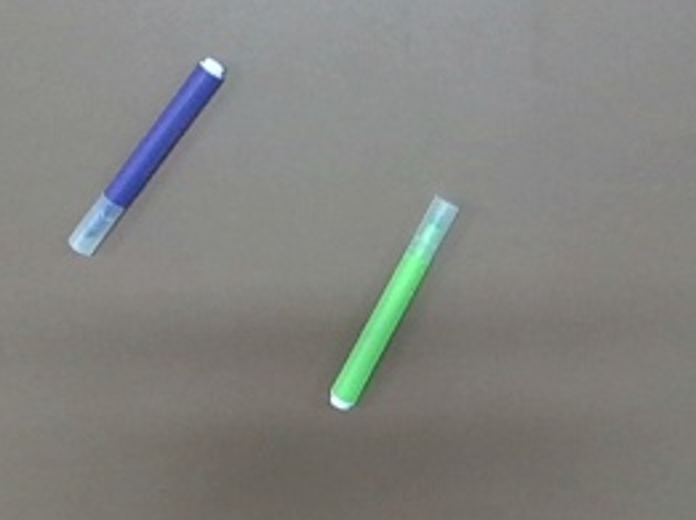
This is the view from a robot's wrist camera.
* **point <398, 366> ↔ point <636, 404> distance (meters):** 0.135
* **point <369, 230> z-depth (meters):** 0.582
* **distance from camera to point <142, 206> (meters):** 0.583
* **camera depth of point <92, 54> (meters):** 0.569
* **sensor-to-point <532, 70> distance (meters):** 0.564
